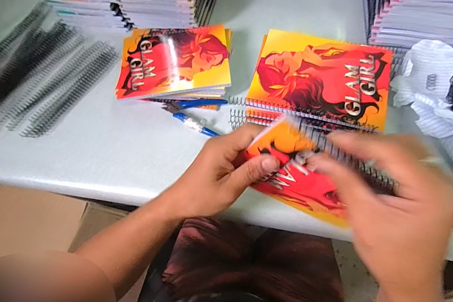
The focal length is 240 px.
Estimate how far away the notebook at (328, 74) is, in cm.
37.0
